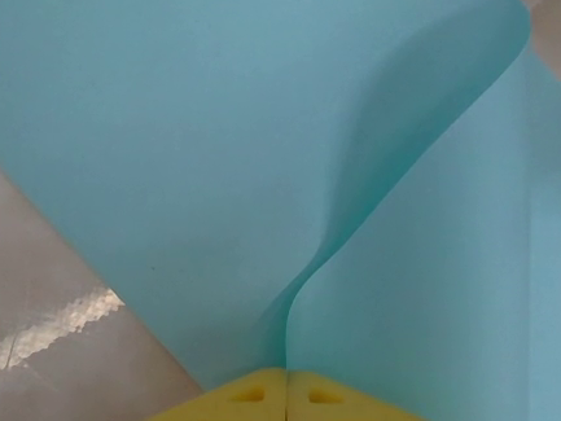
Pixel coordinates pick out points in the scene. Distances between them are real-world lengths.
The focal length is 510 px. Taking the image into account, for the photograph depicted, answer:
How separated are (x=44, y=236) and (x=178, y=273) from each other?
2.5 centimetres

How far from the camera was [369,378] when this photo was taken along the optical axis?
0.096 m

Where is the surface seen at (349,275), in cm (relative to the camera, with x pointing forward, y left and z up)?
(9.7, -1.3, -1.2)

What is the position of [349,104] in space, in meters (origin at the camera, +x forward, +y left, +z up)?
(0.100, -0.014, 0.021)

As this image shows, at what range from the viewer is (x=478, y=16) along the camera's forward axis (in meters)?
0.105

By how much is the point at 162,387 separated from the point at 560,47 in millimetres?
107

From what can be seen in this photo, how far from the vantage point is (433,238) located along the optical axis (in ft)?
0.327

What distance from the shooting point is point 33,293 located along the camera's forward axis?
0.300 ft

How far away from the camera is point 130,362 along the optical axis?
0.308ft

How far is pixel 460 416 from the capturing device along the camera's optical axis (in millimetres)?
98

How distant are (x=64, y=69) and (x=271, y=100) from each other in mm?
38

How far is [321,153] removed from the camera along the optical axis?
99mm

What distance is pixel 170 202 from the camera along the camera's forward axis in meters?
0.095

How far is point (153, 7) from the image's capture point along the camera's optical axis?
0.313 ft

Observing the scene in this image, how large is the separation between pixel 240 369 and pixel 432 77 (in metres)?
0.069

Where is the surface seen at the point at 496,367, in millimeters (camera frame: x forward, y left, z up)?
(100, -43, -31)

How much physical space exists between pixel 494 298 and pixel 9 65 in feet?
0.334

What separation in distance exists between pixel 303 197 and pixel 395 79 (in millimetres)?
30
